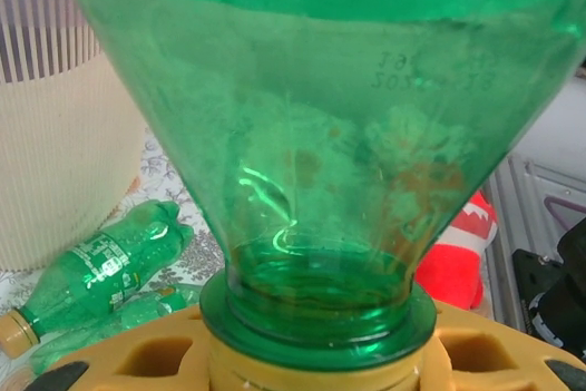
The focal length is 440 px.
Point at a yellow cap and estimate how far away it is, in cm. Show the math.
Position in the image: (13, 334)
Edges: (1, 316), (25, 351)
Size in pixels = sqrt((25 - 1)^2 + (351 - 316)^2) = 42 px
True size: about 2.9 cm
Depth = focal length * true size / size in pixels = 440 * 2.9 / 42 = 30.4 cm
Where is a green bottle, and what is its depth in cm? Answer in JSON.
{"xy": [105, 270], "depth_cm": 33.0}
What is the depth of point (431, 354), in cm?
6.5
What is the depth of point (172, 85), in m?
0.052
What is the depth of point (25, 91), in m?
0.265
